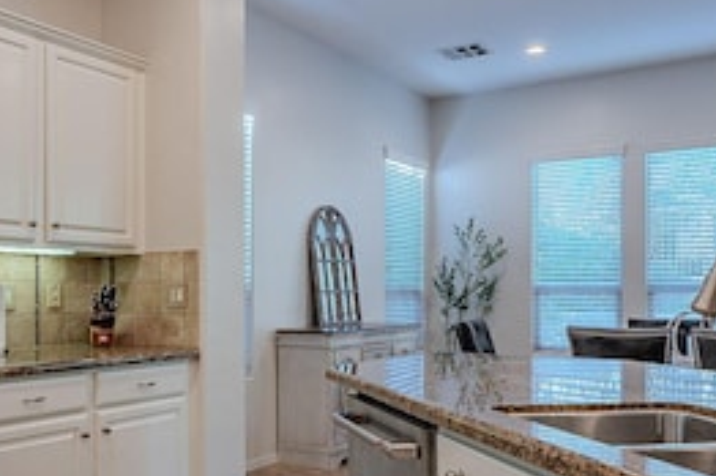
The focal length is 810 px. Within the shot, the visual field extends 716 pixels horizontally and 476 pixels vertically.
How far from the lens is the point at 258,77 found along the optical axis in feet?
17.7

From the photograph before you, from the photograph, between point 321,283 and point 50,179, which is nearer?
point 50,179

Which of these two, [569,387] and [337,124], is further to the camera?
[337,124]

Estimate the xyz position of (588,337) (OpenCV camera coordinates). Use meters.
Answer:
(1.16, 0.53, 4.44)

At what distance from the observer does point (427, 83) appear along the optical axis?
7.54 metres

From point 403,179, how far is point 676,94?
228cm

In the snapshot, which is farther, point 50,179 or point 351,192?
point 351,192

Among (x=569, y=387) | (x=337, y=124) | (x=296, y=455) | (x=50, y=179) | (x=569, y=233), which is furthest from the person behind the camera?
(x=569, y=233)

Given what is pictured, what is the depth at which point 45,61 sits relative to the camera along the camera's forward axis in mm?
3303

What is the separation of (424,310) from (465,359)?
15.8 ft

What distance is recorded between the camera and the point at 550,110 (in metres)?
7.63

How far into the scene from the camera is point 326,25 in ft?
19.1

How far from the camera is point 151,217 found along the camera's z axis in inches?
148

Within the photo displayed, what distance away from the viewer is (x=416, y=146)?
779 cm

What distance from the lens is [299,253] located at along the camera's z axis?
582 cm

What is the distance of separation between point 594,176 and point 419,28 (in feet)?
7.83

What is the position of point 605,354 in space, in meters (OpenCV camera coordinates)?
(1.23, 0.61, 4.39)

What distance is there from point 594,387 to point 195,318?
1921mm

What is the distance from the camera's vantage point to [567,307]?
7.50 metres

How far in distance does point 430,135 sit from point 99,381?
5.48 meters

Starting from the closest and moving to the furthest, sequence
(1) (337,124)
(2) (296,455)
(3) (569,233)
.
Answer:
(2) (296,455), (1) (337,124), (3) (569,233)

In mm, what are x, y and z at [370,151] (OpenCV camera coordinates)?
(62, -700, 6878)

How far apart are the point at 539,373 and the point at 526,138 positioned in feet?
17.5
